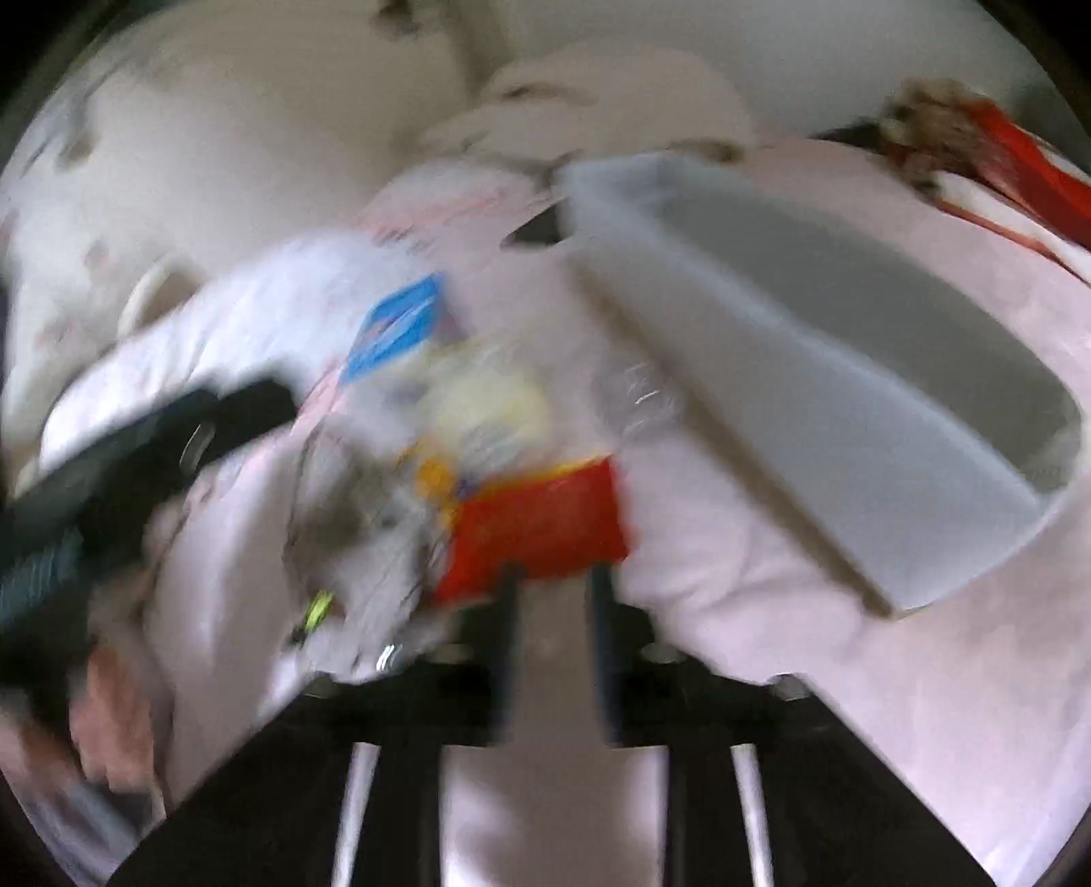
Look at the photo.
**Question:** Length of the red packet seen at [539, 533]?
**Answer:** From one end to the other, the red packet seen at [539, 533] is roughly 8.2 cm.

